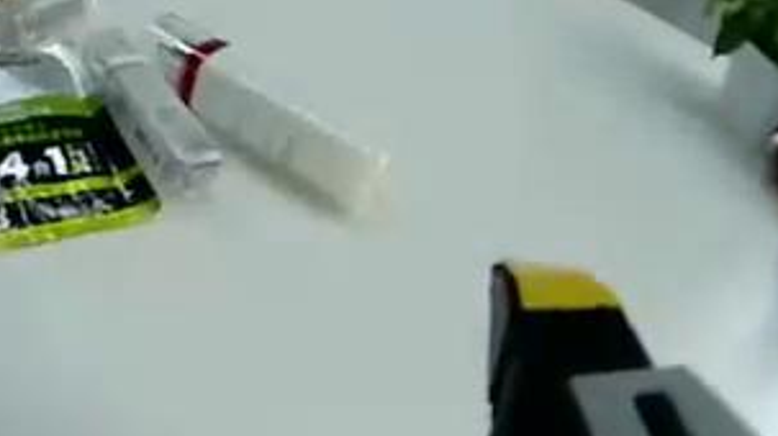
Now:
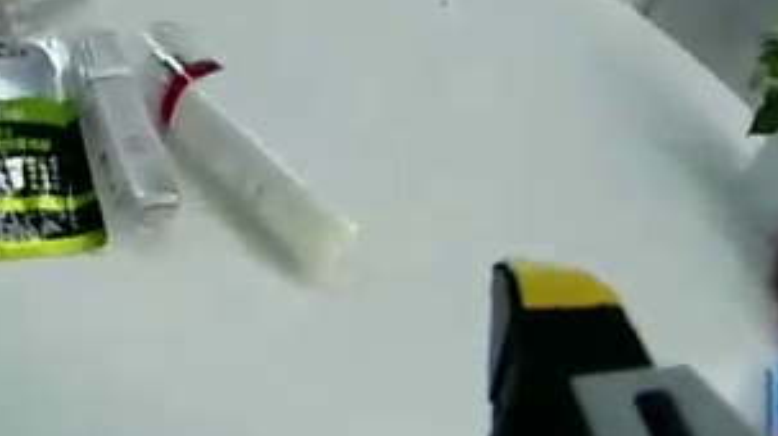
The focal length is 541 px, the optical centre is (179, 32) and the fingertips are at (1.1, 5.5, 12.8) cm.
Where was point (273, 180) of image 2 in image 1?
[303, 132]
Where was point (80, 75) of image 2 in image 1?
[97, 70]
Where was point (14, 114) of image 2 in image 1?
[41, 110]
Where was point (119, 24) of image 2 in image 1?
[124, 23]
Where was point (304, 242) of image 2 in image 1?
[338, 184]
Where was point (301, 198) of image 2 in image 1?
[333, 144]
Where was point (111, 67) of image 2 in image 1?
[127, 56]
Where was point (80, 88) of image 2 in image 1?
[100, 80]
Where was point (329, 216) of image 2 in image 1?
[359, 151]
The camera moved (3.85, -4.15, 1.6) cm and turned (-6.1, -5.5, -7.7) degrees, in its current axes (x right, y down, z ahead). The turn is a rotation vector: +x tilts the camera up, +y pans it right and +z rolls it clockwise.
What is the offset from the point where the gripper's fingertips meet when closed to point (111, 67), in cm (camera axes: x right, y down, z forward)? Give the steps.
Same point in image 1: (127, 56)
Lens distortion: small
Corrected for the turn = (127, 56) rotated by (6.1, 5.5, 7.7) degrees = (180, -5)
Shift in y = -5 − 67 = -72 px
Pixels from centre = -5 − 32 = -37 px
Depth = (focal length × move down − pixels from centre × move ahead) / shift = (541 × (-4.15) − (-37) × 1.6) / (-72) = (-2245.15 − (-59.2)) / (-72) = -2185.95 / (-72) = 30.4 cm
Right of the camera = (x − centre x) × depth / focal length = (111 − 179) × 30.4 / 541 = -3.8 cm
Down from the camera = (y − centre y) × depth / focal length = (67 − 32) × 30.4 / 541 = 2.0 cm
From the fingertips = (right, down, depth) − fingertips = (-3.8, 2.0, 30.4) − (1.1, 5.5, 12.8) = (-4.9, -3.5, 17.6) cm
Between the fingers? no
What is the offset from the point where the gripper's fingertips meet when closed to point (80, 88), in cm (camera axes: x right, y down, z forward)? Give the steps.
Same point in image 1: (100, 80)
Lens distortion: small
Corrected for the turn = (100, 80) rotated by (6.1, 5.5, 7.7) degrees = (151, 15)
Shift in y = 15 − 88 = -73 px
Pixels from centre = 15 − 32 = -17 px
Depth = (focal length × move down − pixels from centre × move ahead) / shift = (541 × (-4.15) − (-17) × 1.6) / (-73) = (-2245.15 − (-27.2)) / (-73) = -2217.95 / (-73) = 30.4 cm
Right of the camera = (x − centre x) × depth / focal length = (80 − 179) × 30.4 / 541 = -5.6 cm
Down from the camera = (y − centre y) × depth / focal length = (88 − 32) × 30.4 / 541 = 3.1 cm
From the fingertips = (right, down, depth) − fingertips = (-5.6, 3.1, 30.4) − (1.1, 5.5, 12.8) = (-6.7, -2.4, 17.6) cm
Between the fingers? no
